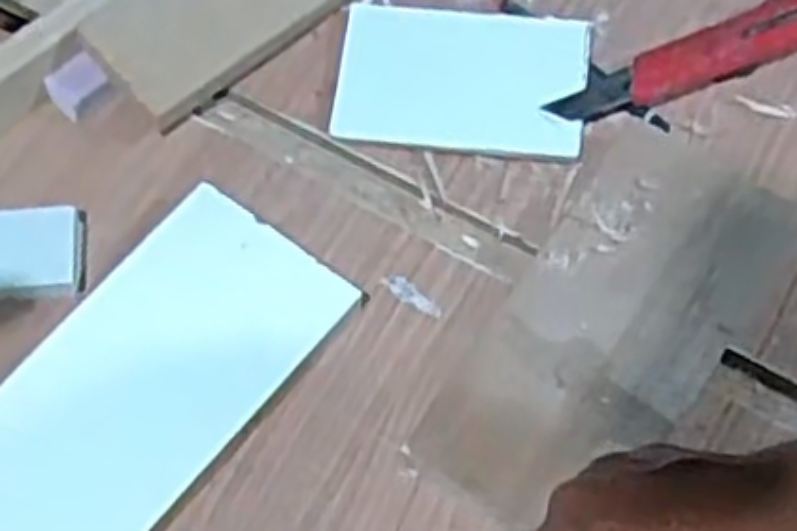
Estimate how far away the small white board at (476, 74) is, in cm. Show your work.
Edge pixels: (338, 67), (584, 87)
True size ≈ 12.4 cm
Size in pixels = √((584 − 338)² + (87 − 67)²) = 247 px
Focal length ≈ 1160 px
Depth = focal length × true size / size in pixels = 1160 × 12.4 / 247 = 58.2 cm
